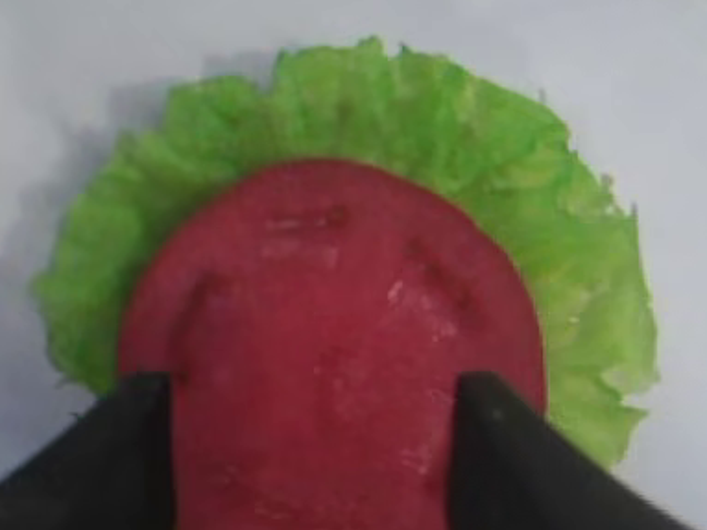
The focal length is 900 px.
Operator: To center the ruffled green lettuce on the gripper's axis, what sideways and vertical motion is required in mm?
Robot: 20 millimetres right and 29 millimetres up
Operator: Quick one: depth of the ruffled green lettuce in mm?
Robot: roughly 177 millimetres
